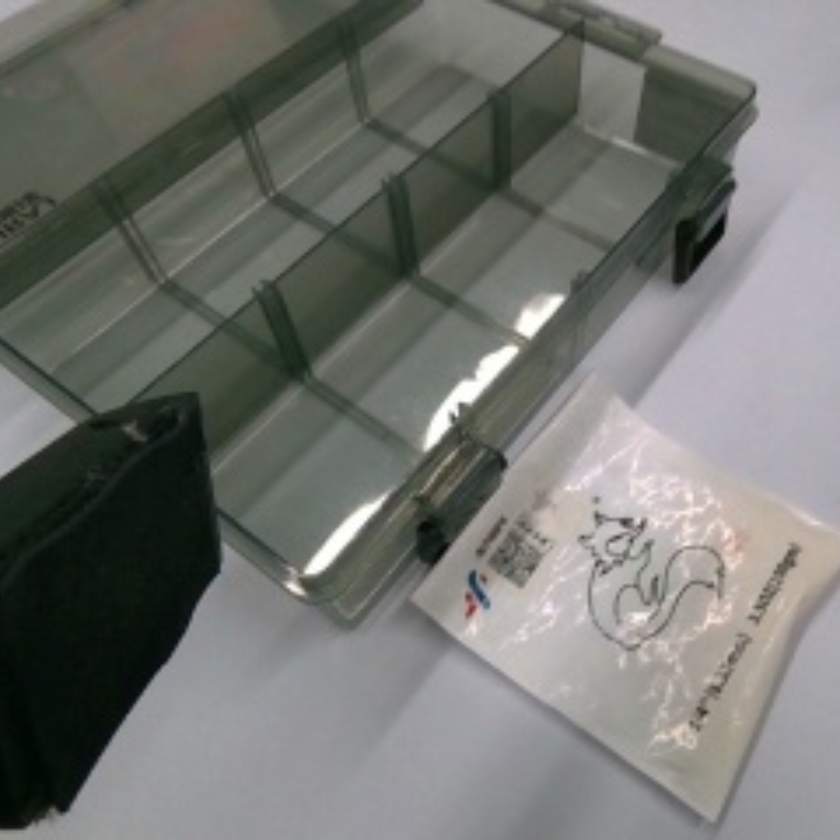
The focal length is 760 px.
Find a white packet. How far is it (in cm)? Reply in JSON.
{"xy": [631, 579], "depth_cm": 18.8}
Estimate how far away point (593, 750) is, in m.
0.169
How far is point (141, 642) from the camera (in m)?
0.075
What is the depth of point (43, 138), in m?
0.266
